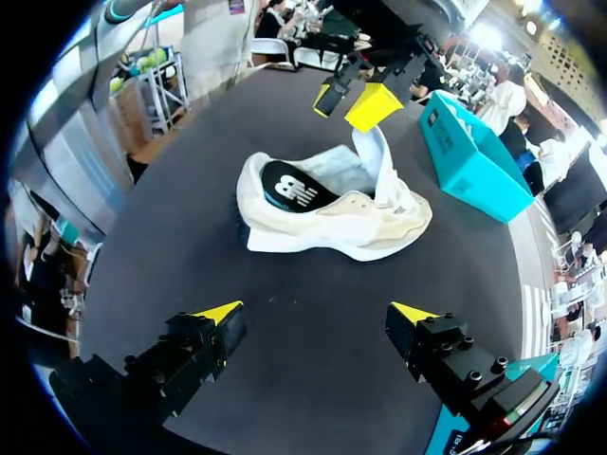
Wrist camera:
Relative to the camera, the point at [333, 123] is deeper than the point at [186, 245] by 7.5 inches.
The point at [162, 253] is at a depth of 9.2 inches.
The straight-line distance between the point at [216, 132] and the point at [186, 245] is 10.8 inches.
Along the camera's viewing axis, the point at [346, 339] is 9.0 inches out.
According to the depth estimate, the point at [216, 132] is 14.4 inches from the camera.
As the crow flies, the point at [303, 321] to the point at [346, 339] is 2.4 inches.
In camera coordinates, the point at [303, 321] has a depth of 9.1 inches.
